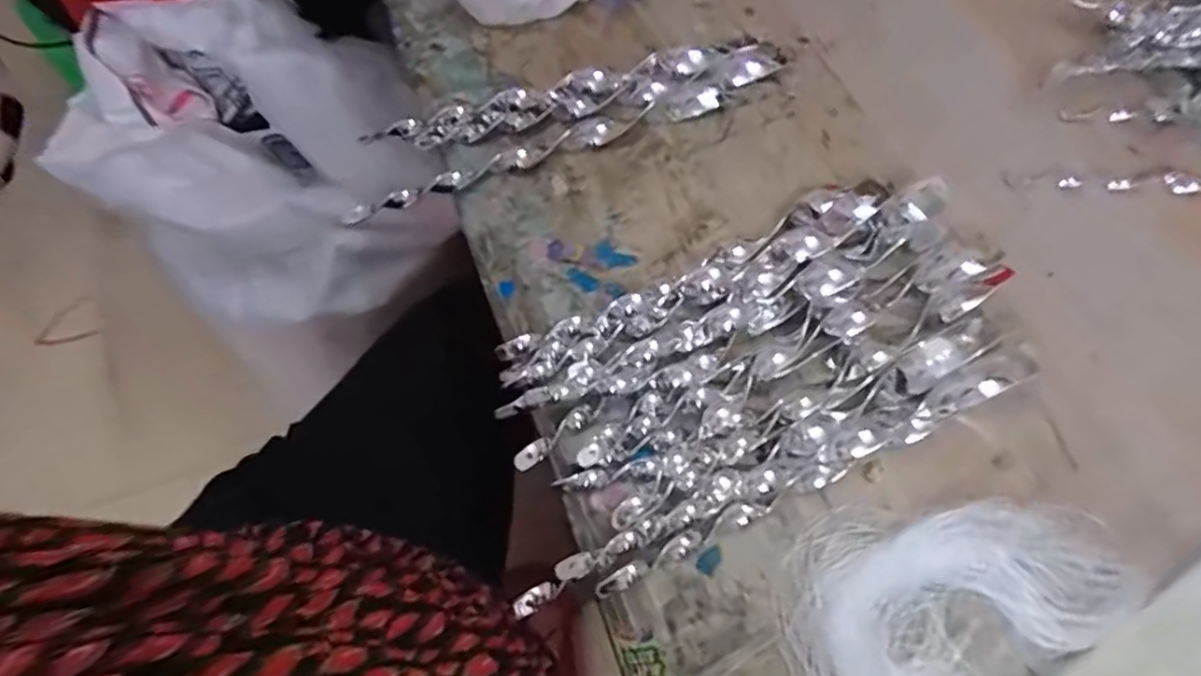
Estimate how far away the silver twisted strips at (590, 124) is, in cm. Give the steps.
Endpoints: (356, 208), (770, 76)
True span ≈ 31.2 cm
Span in the image = √((770 − 356)² + (208 − 76)²) = 435 px
Focal length ≈ 630 px
Depth = focal length × true span / span in the image = 630 × 31.2 / 435 = 45.2 cm
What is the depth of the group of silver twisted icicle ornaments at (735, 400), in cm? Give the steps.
Endpoints: (514, 607), (1032, 358)
True span ≈ 34.4 cm
Span in the image = √((1032 − 514)² + (607 − 358)²) = 575 px
Depth = focal length × true span / span in the image = 630 × 34.4 / 575 = 37.7 cm
